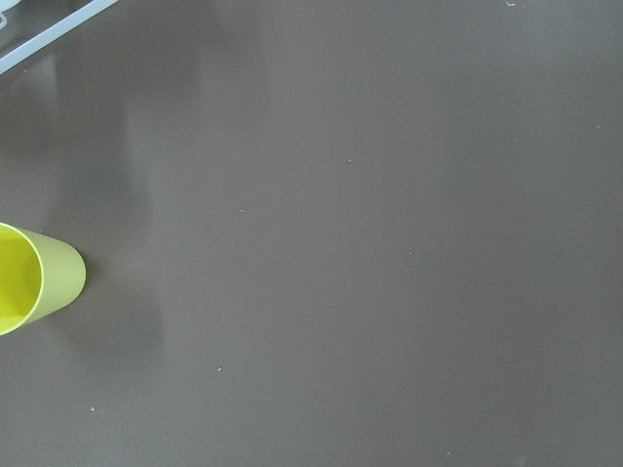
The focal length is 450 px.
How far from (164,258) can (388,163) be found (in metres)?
0.21

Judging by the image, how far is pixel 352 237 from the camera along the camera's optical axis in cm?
38.4

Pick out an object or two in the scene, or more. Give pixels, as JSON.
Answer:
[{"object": "yellow cup", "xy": [34, 278]}]

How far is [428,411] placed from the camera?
37.9 cm

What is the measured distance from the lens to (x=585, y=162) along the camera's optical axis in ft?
1.29

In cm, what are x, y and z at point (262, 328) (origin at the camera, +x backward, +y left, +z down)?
(-37.9, 4.2, 7.7)

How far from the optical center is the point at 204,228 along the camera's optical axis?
38.1cm

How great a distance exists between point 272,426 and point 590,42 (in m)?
0.43

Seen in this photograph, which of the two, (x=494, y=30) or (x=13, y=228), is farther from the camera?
(x=494, y=30)

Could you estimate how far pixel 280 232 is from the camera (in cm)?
38.3

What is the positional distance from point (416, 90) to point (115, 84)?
0.26 meters

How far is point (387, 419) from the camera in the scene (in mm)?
378

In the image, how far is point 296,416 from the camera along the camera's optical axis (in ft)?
1.24

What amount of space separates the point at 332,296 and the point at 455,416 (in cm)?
14.4

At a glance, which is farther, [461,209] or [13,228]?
[461,209]

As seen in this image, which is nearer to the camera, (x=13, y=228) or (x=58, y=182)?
(x=13, y=228)

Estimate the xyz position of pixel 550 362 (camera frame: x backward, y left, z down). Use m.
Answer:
(-0.384, -0.203, 0.107)

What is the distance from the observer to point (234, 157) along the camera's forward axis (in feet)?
1.26
